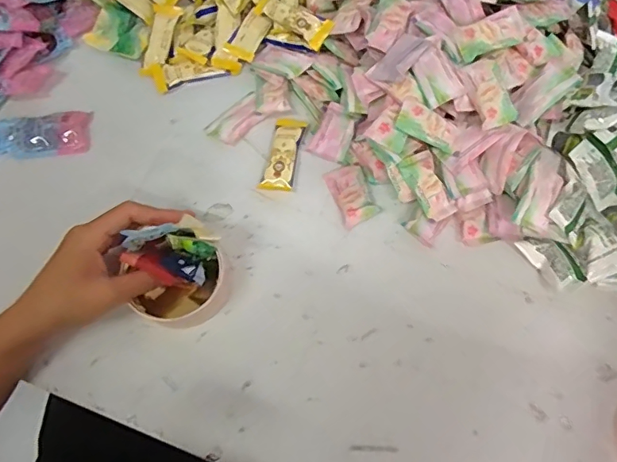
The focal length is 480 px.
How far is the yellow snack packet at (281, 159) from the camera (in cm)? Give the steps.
Edge pixels: (292, 118), (274, 191)
Physical span ≈ 7.5 cm
Span in the image = √((292 - 274)² + (191 - 118)²) = 75 px
Distance = focal length · physical span / span in the image = 480 · 7.5 / 75 = 48.0 cm
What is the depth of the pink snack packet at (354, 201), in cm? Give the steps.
Edge pixels: (340, 167), (365, 220)
Physical span ≈ 5.7 cm
Span in the image = √((365 - 340)² + (220 - 167)²) = 59 px
Distance = focal length · physical span / span in the image = 480 · 5.7 / 59 = 46.4 cm
